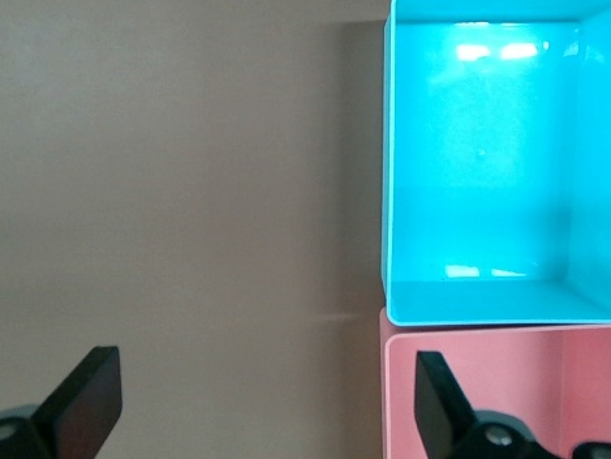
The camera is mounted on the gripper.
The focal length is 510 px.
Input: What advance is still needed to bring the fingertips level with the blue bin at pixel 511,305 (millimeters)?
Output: 342
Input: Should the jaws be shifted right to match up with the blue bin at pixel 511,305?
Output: yes
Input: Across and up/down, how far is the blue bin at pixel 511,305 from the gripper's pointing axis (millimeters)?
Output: 227 to the right; 113 down
